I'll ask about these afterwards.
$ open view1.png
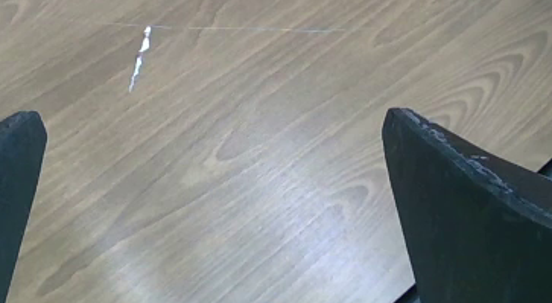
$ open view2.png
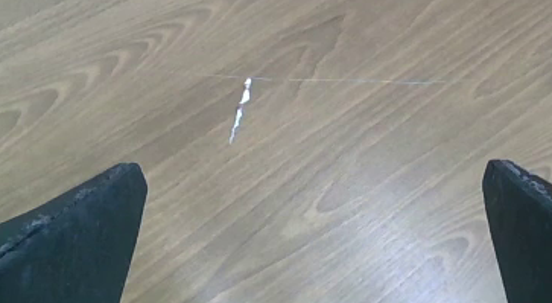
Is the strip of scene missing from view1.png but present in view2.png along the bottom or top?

top

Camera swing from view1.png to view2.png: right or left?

left

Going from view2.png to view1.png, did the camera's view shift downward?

yes

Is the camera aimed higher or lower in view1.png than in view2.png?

lower

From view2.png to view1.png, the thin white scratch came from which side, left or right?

right

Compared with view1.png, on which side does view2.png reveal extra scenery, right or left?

left

